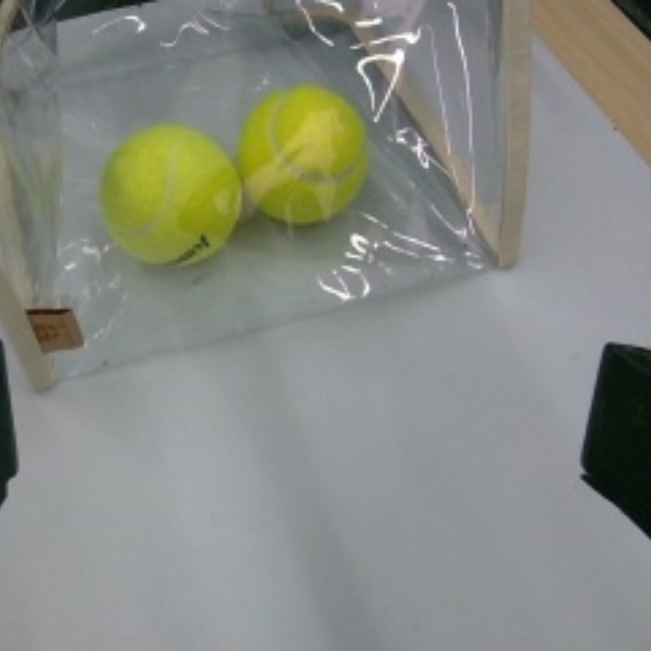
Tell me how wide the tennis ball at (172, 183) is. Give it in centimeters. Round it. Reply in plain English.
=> That'd be about 6cm.
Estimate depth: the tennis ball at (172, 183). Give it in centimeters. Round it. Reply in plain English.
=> Its depth is about 27cm.
